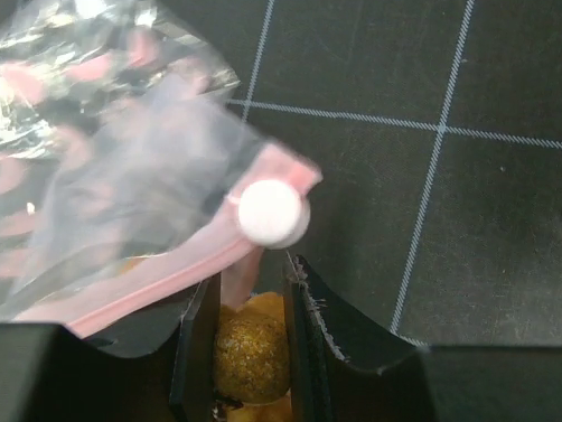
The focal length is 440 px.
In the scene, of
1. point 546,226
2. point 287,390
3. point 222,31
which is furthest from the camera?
point 222,31

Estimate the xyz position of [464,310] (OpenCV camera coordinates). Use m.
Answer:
(0.089, 0.048, 0.216)

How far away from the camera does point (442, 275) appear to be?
0.721 ft

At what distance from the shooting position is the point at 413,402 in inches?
1.45

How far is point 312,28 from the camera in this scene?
0.251 metres

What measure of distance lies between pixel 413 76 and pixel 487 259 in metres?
0.100

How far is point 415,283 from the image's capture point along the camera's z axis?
0.223 m

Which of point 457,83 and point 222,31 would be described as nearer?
point 457,83

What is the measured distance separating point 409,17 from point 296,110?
76mm

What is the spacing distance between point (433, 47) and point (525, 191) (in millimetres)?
86

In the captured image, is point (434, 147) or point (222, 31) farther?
point (222, 31)

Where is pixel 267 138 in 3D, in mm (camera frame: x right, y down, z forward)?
(-8, -42, 253)

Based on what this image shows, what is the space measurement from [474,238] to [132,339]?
18.7cm

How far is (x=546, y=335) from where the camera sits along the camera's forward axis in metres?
0.204

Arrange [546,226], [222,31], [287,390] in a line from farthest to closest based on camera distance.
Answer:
[222,31] > [546,226] > [287,390]

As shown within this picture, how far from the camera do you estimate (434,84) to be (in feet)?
0.749

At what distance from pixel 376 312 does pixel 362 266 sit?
0.97 inches

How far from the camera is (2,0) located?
331 mm

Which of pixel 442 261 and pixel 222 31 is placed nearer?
pixel 442 261

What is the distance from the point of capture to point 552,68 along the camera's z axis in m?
0.213

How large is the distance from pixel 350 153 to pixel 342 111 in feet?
0.080

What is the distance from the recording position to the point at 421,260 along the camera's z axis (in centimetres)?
22.4

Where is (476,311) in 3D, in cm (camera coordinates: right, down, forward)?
(9.4, 4.9, 21.4)
